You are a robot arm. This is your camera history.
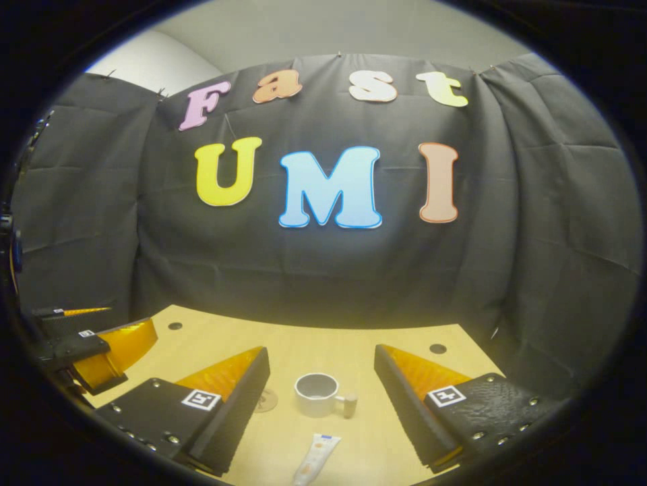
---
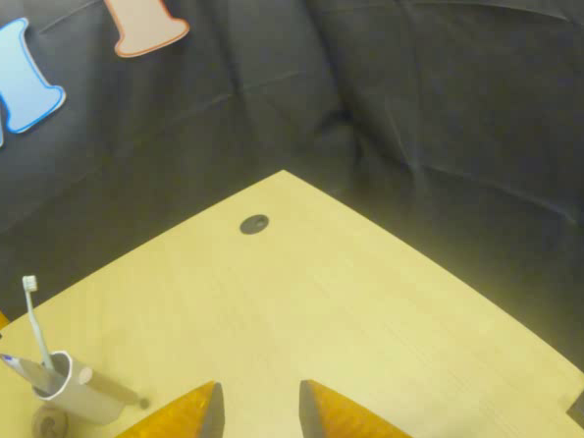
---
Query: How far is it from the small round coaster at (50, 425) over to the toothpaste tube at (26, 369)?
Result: 7.2in
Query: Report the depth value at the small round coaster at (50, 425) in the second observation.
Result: 9.9in
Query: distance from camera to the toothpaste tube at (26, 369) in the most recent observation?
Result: 7.8in
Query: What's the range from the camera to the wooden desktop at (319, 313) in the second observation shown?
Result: 14.3in
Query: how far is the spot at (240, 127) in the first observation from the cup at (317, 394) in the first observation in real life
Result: 39.1in
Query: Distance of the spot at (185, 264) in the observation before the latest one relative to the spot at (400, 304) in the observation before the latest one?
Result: 35.1in
